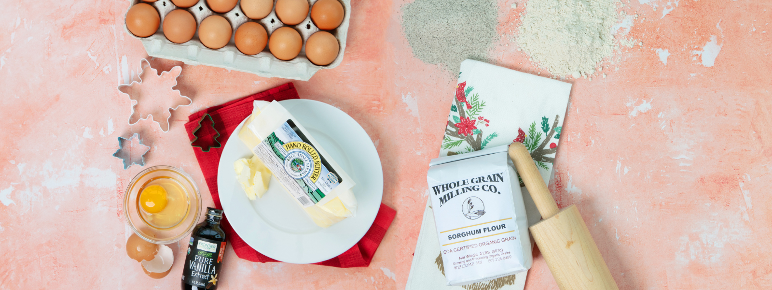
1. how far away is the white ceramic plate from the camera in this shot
around 0.598 m
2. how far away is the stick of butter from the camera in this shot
around 0.543 m
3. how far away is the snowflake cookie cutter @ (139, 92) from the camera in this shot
around 0.616 m
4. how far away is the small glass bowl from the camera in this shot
around 0.595 m
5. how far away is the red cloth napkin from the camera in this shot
around 0.616 m
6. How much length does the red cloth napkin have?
around 0.313 m
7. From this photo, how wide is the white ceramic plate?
around 0.217 m
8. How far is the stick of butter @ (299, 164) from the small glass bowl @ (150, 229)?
around 0.231 m
